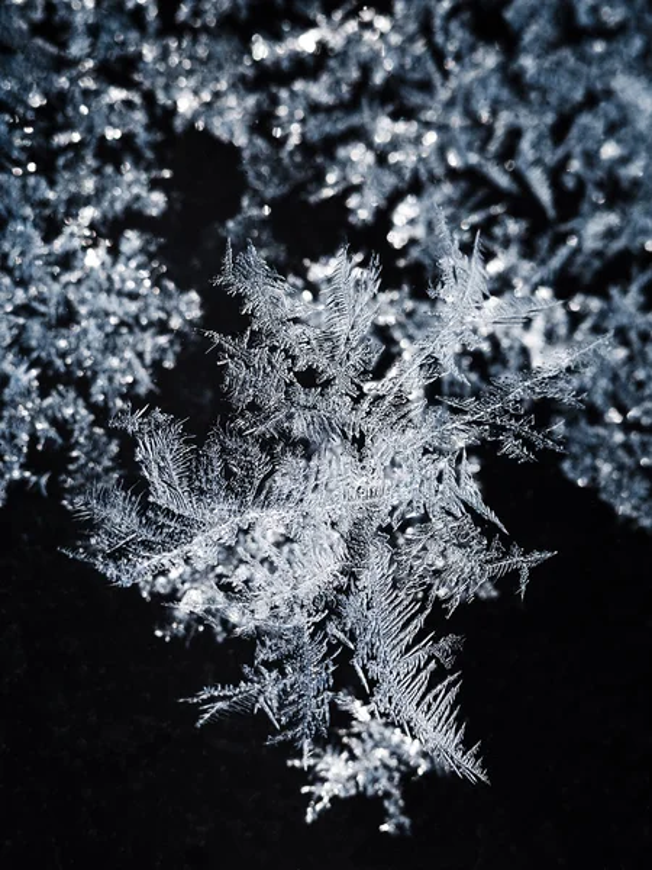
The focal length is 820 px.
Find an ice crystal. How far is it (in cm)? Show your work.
Location: (329, 514)
Endpoints: (316, 809), (342, 253)
Size in the image = √((342 - 316)² + (809 - 253)²) = 557 px
Real size ≈ 2.0 cm
Depth = focal length · real size / size in the image = 820 · 2.0 / 557 = 2.9 cm
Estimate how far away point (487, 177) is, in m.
0.032
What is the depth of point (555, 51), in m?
0.031
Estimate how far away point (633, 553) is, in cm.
3.5
